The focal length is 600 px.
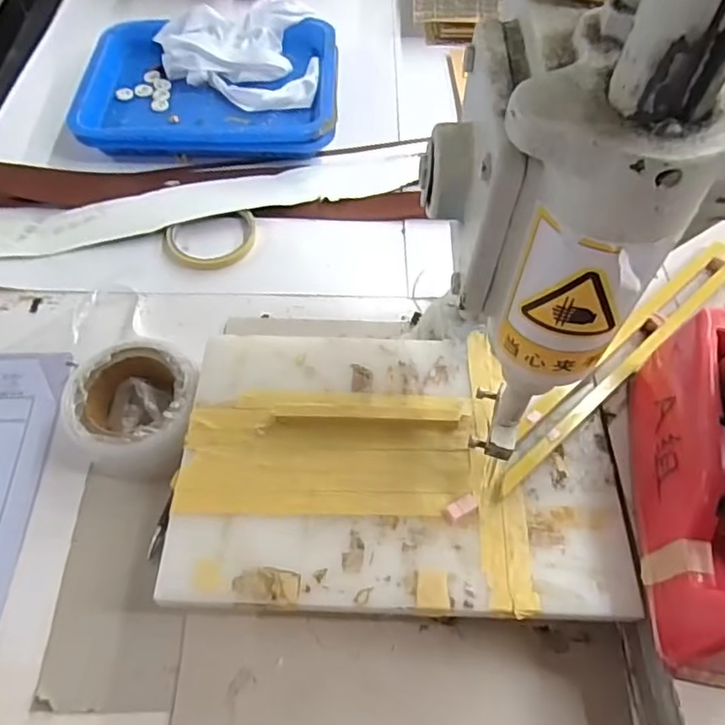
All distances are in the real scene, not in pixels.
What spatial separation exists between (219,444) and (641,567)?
11.29 inches

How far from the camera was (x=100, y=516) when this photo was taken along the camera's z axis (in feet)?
1.475

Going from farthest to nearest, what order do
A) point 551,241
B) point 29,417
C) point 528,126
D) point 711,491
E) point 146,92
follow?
point 146,92 > point 29,417 > point 711,491 > point 551,241 > point 528,126

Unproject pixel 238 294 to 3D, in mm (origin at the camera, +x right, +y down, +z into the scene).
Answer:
(-118, -65, 571)

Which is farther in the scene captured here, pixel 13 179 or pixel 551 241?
pixel 13 179

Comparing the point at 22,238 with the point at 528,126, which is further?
the point at 22,238

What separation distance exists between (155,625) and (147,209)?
15.53 inches

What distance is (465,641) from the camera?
1.363ft

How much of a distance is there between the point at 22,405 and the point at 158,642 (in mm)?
232

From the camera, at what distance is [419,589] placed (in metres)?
0.371

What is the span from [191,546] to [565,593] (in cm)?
23.5

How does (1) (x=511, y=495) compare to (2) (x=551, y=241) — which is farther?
(1) (x=511, y=495)

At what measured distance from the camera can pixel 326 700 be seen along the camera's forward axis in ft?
1.293

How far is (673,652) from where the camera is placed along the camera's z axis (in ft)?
1.124

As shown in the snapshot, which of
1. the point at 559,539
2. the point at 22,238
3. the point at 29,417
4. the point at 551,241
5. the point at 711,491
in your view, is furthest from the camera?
the point at 22,238

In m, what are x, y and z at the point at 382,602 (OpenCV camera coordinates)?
(0.012, 0.147, 0.369)

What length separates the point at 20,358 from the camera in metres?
0.521

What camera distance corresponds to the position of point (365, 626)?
41.6cm

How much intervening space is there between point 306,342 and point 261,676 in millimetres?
235

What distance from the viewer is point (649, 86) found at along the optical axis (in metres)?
0.178

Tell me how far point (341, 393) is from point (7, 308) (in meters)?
0.333

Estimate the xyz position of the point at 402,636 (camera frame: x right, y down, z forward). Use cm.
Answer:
(2.8, 18.9, 41.5)

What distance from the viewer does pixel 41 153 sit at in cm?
64.8
